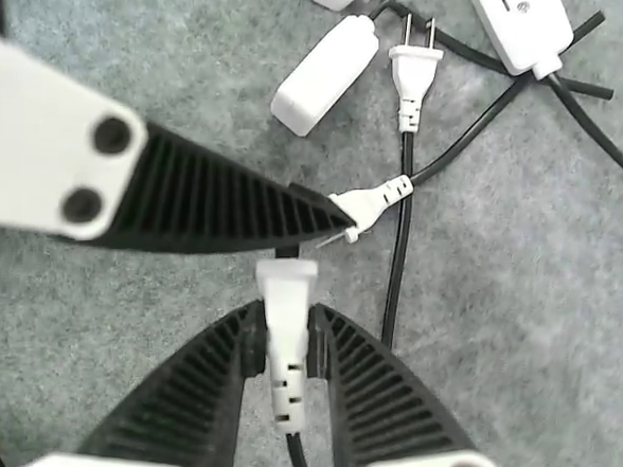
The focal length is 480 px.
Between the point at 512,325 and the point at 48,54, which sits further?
the point at 512,325

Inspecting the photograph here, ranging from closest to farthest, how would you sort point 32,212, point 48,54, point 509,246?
point 32,212 → point 48,54 → point 509,246

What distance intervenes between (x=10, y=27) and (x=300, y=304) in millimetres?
185

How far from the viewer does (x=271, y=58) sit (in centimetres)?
22.4

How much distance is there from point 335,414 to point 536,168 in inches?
7.91

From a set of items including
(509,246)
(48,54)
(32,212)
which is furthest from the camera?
(509,246)

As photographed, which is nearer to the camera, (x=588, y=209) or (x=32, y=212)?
(x=32, y=212)

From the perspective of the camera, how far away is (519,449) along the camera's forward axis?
0.243 m

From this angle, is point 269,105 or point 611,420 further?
point 611,420

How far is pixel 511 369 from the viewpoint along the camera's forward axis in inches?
9.51

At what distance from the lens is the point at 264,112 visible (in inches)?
8.77

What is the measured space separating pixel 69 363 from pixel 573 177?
0.260m

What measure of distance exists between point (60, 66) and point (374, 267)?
165 mm

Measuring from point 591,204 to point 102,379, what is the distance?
10.05 inches

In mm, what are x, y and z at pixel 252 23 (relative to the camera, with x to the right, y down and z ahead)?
(-27, -96, 223)

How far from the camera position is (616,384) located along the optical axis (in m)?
0.252

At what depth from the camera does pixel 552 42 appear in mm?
218

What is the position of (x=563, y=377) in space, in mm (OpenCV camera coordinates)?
(131, 75, 246)

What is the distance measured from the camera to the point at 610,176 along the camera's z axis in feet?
0.825

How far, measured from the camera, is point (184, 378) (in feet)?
0.311

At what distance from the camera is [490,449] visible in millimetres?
240

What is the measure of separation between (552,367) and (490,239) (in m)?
0.075

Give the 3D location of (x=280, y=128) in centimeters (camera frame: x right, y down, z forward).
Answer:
(-1.5, -4.9, 22.4)
